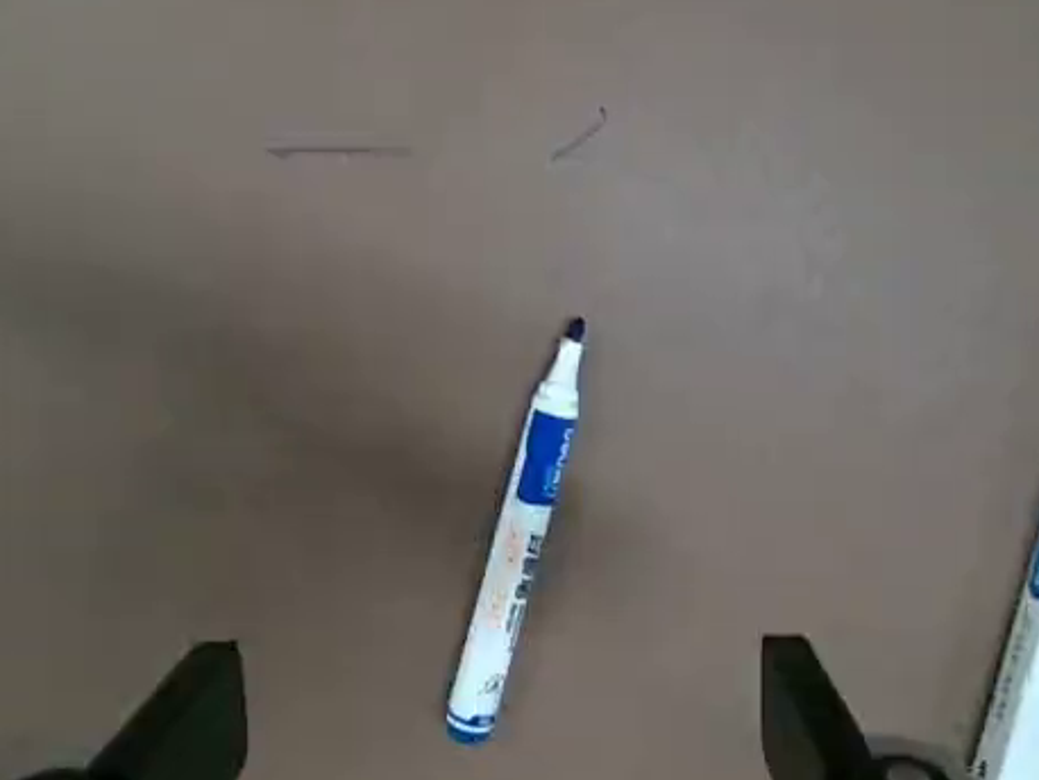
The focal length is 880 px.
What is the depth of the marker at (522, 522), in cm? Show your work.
Physical size ≈ 13.7 cm
Edge pixels: (462, 742), (580, 318)
Apparent size = √((580 - 462)² + (742 - 318)²) = 440 px
Distance = focal length · physical size / apparent size = 880 · 13.7 / 440 = 27.4 cm
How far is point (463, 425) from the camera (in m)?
0.277
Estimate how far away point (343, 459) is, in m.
0.276
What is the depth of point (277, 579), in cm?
27.8
